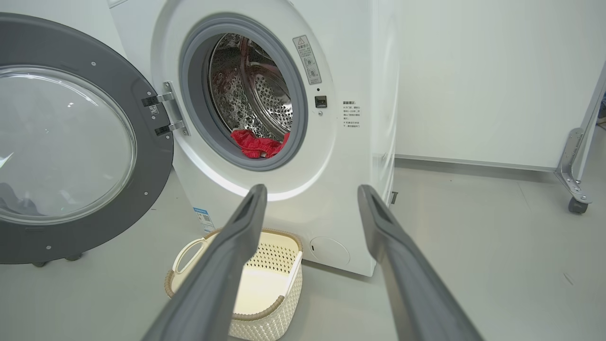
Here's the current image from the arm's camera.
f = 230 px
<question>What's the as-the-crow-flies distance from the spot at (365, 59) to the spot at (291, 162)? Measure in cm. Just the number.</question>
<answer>25.0</answer>
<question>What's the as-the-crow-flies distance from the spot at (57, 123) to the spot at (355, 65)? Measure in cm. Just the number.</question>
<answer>52.6</answer>
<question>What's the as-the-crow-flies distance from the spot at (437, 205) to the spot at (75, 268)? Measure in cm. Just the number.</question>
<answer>127.5</answer>
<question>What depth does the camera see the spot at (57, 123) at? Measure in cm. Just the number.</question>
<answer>39.6</answer>
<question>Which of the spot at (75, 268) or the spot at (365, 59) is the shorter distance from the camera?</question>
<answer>spot at (365, 59)</answer>
